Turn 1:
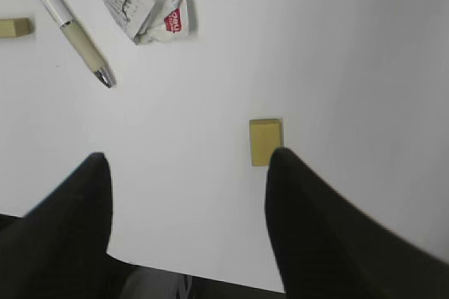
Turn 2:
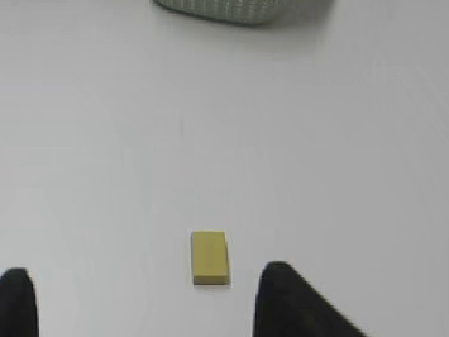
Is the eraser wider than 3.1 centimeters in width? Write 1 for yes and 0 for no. 0
